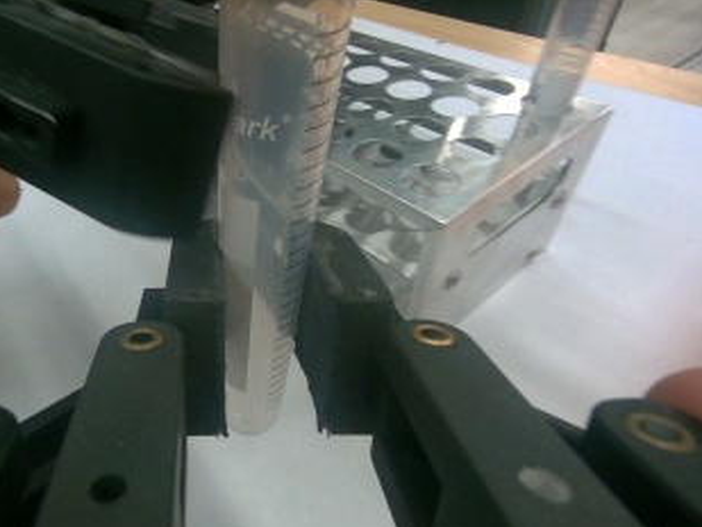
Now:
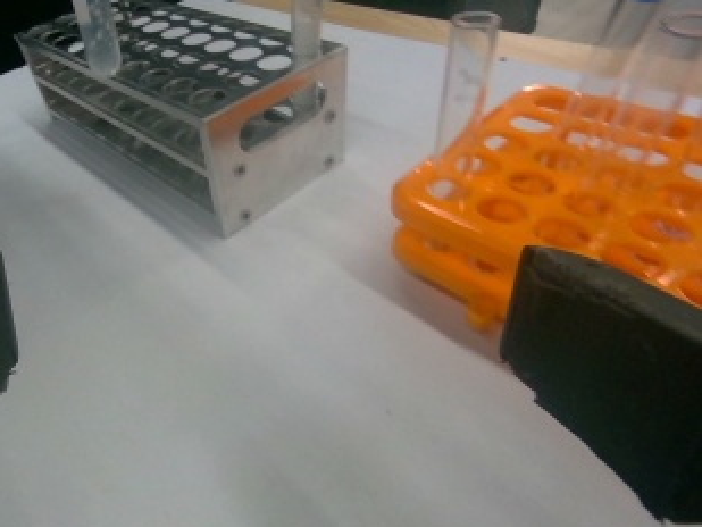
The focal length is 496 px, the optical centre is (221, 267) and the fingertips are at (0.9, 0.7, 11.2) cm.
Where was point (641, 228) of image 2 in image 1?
out of view
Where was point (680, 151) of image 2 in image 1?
out of view
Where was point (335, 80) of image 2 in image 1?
[581, 155]
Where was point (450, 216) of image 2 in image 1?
out of view
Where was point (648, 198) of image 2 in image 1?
out of view
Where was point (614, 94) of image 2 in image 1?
out of view
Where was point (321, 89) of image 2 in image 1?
[562, 167]
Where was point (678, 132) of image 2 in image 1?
out of view
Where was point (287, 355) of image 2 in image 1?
out of view
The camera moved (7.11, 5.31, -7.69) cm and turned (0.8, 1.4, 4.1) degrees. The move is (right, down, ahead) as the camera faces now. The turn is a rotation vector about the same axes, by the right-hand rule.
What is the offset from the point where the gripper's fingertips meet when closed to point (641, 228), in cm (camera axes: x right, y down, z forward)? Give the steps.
Match in image 1: out of view, so can't triangulate
Depth ≈ 17.8 cm
Right of the camera ≈ 15.3 cm
Down from the camera ≈ -1.4 cm
Offset = (right, down, depth) - fingertips = (15.3, -1.4, 17.8) - (0.9, 0.7, 11.2) = (14.4, -2.1, 6.6) cm
Is that point where the fingertips would close? no
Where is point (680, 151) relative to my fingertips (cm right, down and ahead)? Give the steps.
Match in image 1: out of view, so can't triangulate
Depth ≈ 20.1 cm
Right of the camera ≈ 18.8 cm
Down from the camera ≈ -4.8 cm
Offset = (right, down, depth) - fingertips = (18.8, -4.8, 20.1) - (0.9, 0.7, 11.2) = (17.9, -5.5, 8.9) cm
Is that point where the fingertips would close? no
